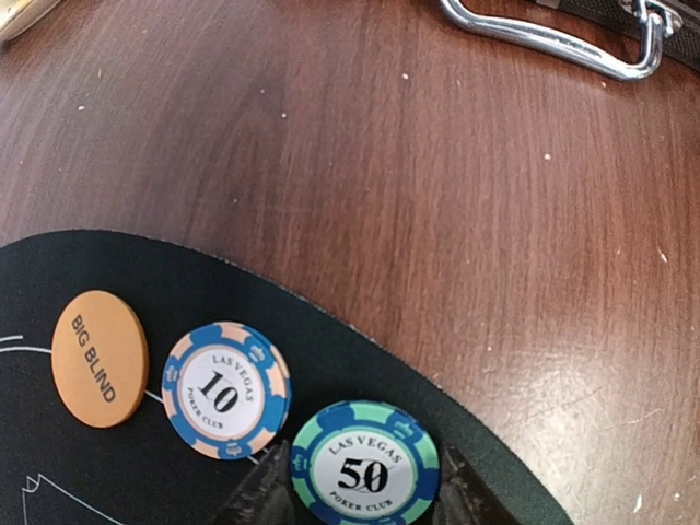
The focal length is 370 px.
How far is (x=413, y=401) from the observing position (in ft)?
0.324

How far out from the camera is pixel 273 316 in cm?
10.6

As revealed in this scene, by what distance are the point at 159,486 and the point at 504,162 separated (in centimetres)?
16.1

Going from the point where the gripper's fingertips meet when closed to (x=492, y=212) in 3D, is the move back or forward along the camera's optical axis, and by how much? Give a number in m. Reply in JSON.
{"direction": "forward", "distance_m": 0.018}

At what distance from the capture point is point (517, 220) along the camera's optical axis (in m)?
0.110

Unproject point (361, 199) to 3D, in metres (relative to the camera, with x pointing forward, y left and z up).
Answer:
(0.115, -0.001, 0.023)

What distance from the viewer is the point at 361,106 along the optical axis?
123mm

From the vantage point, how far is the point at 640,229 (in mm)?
106

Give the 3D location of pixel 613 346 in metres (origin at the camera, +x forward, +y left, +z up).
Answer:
(0.099, -0.082, -0.024)

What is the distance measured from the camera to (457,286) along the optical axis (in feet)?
0.351

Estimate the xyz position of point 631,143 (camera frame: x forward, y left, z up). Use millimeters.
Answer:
(113, -109, 52)

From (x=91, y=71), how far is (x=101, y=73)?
12mm

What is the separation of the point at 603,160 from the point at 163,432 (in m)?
0.181

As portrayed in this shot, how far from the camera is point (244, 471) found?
0.097m

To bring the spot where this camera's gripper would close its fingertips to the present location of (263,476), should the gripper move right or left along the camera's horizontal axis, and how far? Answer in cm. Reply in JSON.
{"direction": "left", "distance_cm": 2.3}

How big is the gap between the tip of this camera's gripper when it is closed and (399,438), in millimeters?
16

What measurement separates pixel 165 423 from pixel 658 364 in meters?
0.167

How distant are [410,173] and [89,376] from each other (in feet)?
0.437

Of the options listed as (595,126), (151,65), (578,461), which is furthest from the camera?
(151,65)

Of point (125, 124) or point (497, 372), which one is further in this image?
point (125, 124)

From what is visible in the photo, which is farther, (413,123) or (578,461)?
(413,123)

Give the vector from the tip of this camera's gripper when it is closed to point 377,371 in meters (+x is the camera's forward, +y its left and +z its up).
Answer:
(0.008, -0.004, 0.025)

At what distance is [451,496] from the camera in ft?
0.243

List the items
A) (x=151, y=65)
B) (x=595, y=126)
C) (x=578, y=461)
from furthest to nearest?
(x=151, y=65)
(x=595, y=126)
(x=578, y=461)

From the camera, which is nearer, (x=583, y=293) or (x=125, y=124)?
(x=583, y=293)

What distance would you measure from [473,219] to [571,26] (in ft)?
0.395

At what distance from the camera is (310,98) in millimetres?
126
